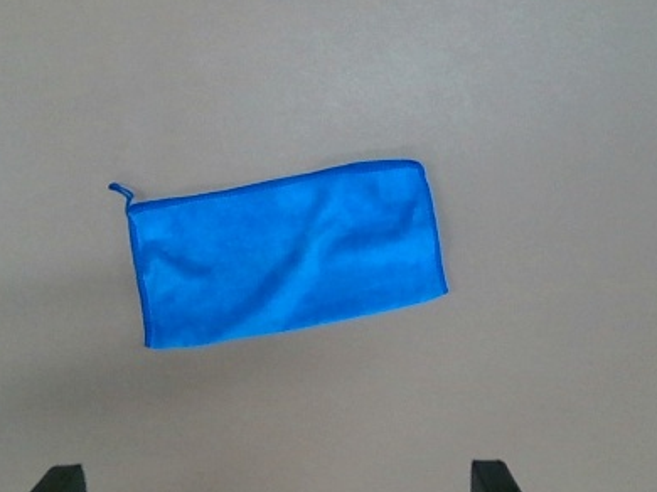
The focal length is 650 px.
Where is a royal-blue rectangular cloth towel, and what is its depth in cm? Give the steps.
Pixel: (324, 246)
Edges: (134, 268), (436, 221)
Size in the image = sqrt((436 - 134)**2 + (268 - 221)**2) = 306 px
Physical size ~ 29.4 cm
Distance = focal length * physical size / size in the image = 650 * 29.4 / 306 = 62.5 cm
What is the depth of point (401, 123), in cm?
62.0
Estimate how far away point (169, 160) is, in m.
0.62
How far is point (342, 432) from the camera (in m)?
0.66
